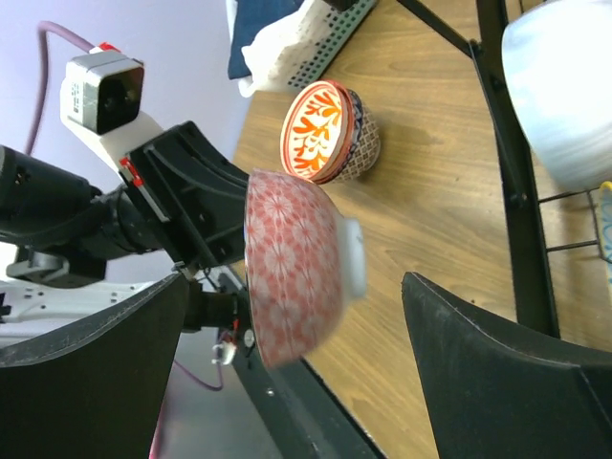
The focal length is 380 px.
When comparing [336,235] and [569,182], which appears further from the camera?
[569,182]

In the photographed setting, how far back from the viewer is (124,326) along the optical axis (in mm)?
99

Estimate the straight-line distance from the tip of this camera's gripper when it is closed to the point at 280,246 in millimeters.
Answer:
24

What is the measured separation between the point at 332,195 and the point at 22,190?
35.7 cm

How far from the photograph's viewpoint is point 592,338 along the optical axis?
10.15 inches

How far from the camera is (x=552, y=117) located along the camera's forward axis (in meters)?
0.194

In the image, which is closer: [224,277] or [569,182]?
[569,182]

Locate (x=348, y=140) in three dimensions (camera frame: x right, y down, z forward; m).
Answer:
(0.042, -0.096, 0.395)

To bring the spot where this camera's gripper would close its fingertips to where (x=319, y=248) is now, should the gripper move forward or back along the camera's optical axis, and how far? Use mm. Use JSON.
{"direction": "forward", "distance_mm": 25}

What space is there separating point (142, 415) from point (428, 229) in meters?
0.328

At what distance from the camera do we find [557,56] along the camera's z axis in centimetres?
19.1

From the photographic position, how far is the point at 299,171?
1.492 ft

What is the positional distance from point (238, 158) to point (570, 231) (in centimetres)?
66.0

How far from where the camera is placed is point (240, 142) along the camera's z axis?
825mm

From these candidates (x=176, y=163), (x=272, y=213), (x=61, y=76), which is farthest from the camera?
(x=61, y=76)

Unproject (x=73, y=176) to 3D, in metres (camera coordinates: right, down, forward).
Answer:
(-0.175, -0.041, 0.277)

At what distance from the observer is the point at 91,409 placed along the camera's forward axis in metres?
0.084

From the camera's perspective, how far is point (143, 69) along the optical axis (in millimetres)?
242

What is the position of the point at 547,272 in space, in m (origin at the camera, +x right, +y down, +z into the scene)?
(0.168, 0.028, 0.261)

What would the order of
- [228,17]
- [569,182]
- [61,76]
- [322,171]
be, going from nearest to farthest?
[569,182]
[322,171]
[61,76]
[228,17]

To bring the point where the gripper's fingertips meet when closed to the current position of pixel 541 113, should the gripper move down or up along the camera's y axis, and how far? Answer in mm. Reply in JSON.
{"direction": "up", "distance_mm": 82}

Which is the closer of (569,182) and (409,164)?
(569,182)

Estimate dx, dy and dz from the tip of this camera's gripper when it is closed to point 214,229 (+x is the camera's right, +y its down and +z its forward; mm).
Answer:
(-60, -21, 116)

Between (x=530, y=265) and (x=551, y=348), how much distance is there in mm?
204

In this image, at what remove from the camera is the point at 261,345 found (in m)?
0.169

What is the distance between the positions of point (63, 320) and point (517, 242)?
581 mm

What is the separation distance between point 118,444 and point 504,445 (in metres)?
0.091
